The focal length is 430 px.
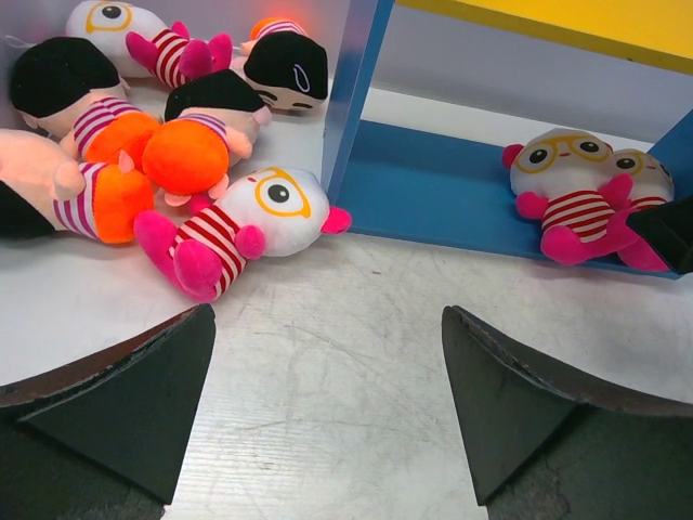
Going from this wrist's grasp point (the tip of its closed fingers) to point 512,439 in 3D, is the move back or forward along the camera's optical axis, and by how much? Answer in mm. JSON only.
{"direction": "back", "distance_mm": 61}

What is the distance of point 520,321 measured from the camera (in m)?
0.494

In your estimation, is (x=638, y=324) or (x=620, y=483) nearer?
(x=620, y=483)

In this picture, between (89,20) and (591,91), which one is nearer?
(89,20)

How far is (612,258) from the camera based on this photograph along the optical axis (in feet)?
1.854

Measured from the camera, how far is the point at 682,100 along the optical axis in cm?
73.3

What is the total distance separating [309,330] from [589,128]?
2.242ft

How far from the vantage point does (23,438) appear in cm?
6.1

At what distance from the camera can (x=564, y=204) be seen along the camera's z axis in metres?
0.521

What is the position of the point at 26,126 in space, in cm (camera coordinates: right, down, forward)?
(-35.2, -15.4, 46.6)

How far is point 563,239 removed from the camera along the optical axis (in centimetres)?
50.4

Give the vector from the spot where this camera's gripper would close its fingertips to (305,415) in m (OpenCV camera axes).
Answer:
(-0.030, 0.120, 0.238)

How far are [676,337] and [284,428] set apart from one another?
1.636 ft

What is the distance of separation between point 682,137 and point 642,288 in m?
0.228

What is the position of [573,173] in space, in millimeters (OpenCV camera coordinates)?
(286, -114, 527)

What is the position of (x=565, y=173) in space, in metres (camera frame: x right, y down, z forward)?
(0.278, -0.114, 0.531)

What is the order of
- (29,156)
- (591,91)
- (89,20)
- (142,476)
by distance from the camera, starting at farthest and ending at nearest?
(591,91), (89,20), (29,156), (142,476)

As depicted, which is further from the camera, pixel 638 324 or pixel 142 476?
pixel 638 324

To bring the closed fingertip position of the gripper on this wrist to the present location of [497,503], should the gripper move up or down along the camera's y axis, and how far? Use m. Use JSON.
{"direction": "down", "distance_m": 0.038}

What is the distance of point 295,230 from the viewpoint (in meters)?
0.407

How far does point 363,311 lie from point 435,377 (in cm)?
10.1

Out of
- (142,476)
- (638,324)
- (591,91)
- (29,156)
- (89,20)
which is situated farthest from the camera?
(591,91)

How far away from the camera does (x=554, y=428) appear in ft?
0.231

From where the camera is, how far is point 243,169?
1.738 ft

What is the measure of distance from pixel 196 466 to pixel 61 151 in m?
0.305

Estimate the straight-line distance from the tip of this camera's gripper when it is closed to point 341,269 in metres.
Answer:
0.332

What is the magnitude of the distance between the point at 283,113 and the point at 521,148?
1.120 feet
